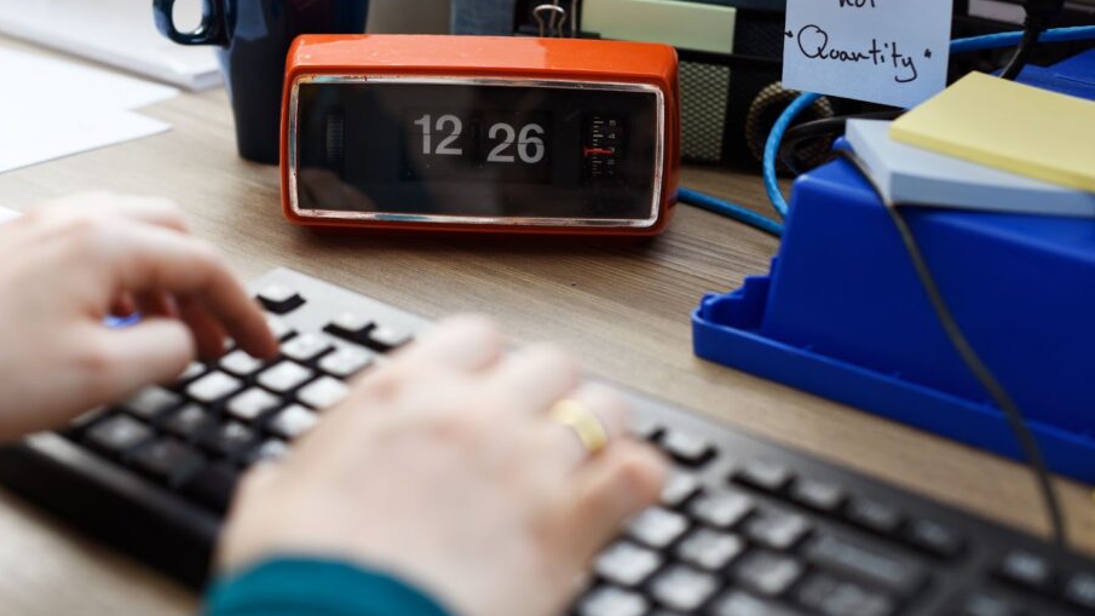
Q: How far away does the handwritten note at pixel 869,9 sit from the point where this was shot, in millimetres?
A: 879 mm.
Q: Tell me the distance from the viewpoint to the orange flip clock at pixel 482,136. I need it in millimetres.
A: 900 mm.
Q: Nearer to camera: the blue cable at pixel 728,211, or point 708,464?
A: Point 708,464.
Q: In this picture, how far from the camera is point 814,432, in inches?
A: 30.8 in.
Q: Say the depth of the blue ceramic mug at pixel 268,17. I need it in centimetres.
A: 98.2 cm.
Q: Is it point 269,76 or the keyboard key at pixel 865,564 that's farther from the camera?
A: Point 269,76.
